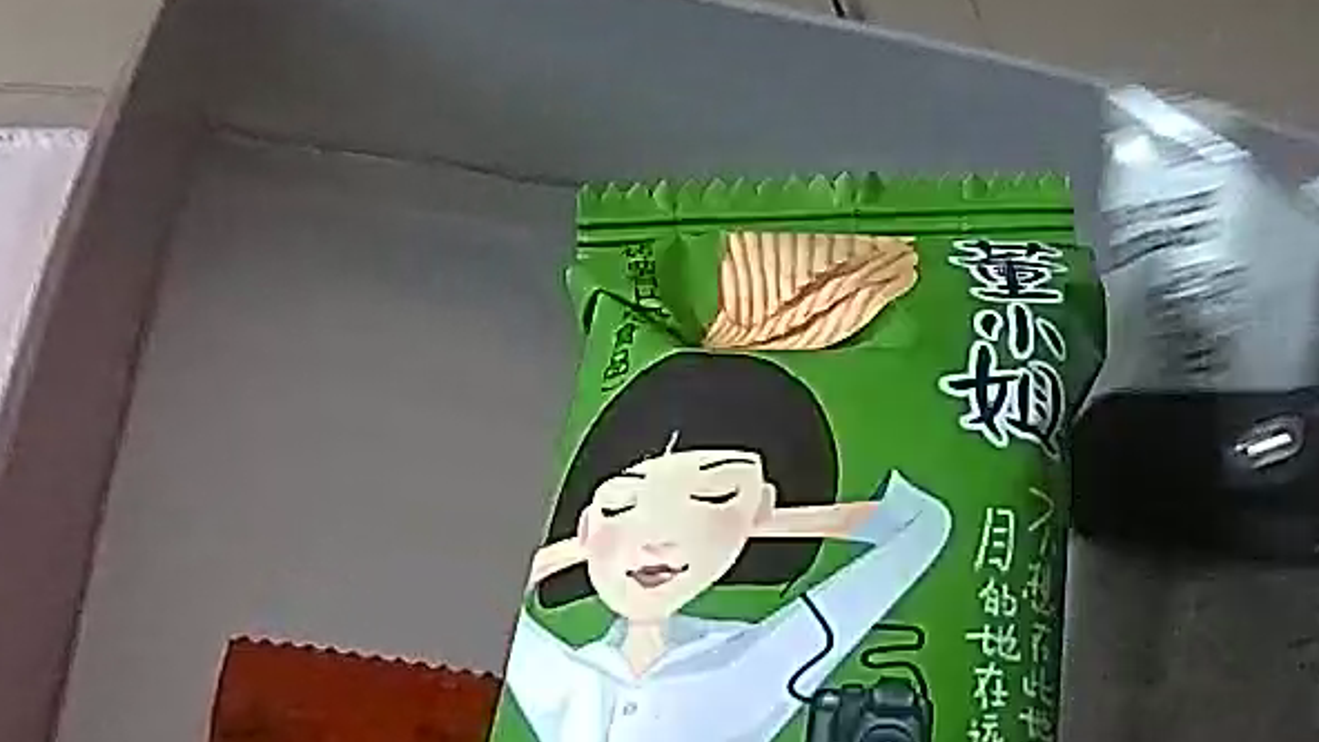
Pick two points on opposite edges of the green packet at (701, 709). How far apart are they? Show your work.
Actual span ≈ 4.3 cm
Edges: (501, 703), (1054, 722)
Span in pixels = √((1054 - 501)² + (722 - 703)²) = 553 px
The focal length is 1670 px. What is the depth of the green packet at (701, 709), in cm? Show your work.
Depth = focal length × actual span / span in pixels = 1670 × 4.3 / 553 = 13.0 cm
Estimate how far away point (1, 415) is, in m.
0.17
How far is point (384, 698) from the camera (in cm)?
20.2
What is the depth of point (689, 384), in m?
0.14
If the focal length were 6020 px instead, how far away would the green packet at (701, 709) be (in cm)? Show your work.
Depth = focal length × actual span / span in pixels = 6020 × 4.3 / 553 = 46.8 cm
